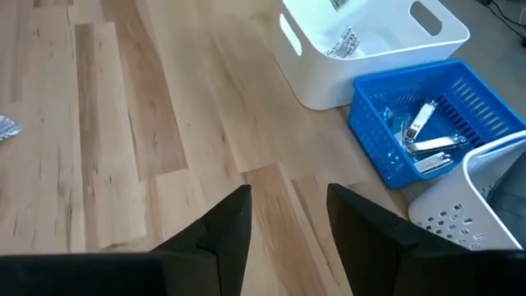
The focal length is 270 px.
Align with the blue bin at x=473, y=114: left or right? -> right
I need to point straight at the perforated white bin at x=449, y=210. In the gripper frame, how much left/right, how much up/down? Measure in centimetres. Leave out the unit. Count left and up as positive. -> [-12.6, -5.9]
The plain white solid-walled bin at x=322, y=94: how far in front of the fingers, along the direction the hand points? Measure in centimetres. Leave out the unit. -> 18.7
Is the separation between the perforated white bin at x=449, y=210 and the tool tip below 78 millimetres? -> No
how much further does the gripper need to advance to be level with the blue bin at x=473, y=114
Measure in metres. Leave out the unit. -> 0.194
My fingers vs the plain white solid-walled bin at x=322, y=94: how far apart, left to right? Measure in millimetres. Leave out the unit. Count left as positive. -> -46
